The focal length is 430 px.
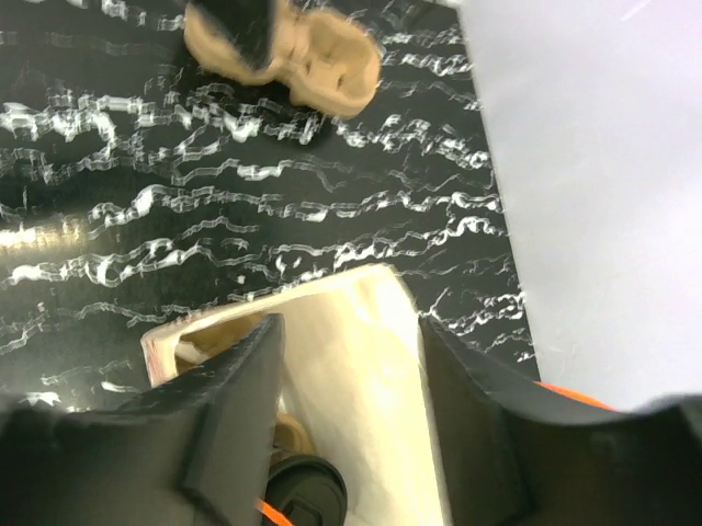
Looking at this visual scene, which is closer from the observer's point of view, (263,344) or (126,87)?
(263,344)

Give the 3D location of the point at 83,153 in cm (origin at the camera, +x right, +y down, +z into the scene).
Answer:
(-25.6, -10.8, 40.1)

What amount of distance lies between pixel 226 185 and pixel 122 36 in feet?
0.594

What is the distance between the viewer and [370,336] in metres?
0.266

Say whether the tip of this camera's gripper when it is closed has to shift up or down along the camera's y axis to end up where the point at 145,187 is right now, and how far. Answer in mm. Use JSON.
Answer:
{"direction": "up", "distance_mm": 99}

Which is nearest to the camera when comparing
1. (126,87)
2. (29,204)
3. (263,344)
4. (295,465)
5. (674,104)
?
(263,344)

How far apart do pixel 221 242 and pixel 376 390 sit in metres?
0.256

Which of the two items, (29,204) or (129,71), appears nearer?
(29,204)

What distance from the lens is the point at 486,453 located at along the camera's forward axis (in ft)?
0.235

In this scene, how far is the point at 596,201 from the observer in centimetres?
56.9

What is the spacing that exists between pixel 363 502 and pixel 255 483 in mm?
276

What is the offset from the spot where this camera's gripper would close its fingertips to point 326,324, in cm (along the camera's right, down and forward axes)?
(-1.9, 2.2, 16.1)

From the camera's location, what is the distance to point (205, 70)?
0.475 meters

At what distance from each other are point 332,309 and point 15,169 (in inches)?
12.40

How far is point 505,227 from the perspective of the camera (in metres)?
0.692

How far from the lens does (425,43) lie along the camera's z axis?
668mm

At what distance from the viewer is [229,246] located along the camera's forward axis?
0.459 metres

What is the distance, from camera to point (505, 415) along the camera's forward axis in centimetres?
6.5

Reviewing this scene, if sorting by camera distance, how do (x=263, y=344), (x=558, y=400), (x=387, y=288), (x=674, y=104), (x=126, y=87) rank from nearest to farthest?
1. (x=558, y=400)
2. (x=263, y=344)
3. (x=387, y=288)
4. (x=126, y=87)
5. (x=674, y=104)

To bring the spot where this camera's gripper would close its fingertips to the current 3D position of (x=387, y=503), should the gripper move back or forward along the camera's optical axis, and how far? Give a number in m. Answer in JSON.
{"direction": "forward", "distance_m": 0.157}

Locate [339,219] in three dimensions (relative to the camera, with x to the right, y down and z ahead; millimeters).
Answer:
(-20, -60, 534)

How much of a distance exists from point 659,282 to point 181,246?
1.821 ft

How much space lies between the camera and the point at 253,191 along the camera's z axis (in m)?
0.482

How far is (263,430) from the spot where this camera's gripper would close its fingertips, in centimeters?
4.9

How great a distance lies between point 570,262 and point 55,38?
664 millimetres

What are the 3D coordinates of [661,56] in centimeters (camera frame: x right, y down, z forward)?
(35.1, -24.2, 48.6)

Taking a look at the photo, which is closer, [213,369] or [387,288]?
[213,369]
